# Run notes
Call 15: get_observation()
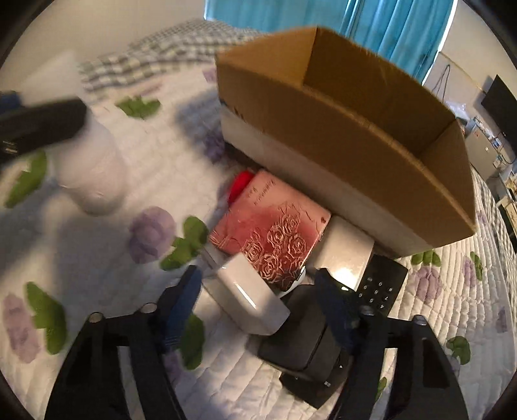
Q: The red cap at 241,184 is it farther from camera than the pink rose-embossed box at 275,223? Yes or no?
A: yes
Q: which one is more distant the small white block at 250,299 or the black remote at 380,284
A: the black remote
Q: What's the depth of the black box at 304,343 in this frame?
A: 9.8 centimetres
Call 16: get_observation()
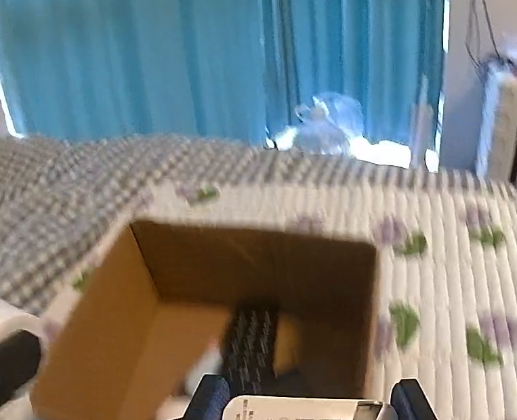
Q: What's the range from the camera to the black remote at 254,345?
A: 31.9 centimetres
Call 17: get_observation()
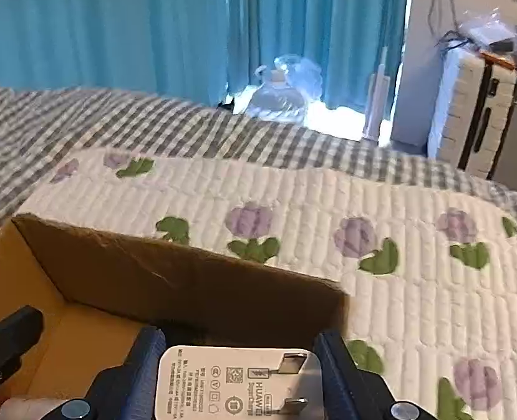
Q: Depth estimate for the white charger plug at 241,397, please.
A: 10.6 centimetres
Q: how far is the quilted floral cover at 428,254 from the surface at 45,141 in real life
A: 47.3 centimetres
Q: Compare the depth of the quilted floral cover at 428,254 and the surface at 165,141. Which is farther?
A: the surface at 165,141
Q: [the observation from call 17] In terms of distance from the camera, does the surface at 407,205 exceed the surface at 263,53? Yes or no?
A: no
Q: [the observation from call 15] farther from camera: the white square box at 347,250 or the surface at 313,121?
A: the white square box at 347,250
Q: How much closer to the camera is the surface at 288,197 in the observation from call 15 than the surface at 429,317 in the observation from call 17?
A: 14.0 centimetres
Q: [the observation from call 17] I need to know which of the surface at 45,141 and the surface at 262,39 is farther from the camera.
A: the surface at 262,39
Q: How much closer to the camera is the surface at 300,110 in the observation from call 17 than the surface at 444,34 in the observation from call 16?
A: 28.3 centimetres
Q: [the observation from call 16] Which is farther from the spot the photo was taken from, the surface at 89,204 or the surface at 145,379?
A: the surface at 89,204
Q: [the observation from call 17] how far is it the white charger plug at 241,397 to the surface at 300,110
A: 148.3 centimetres
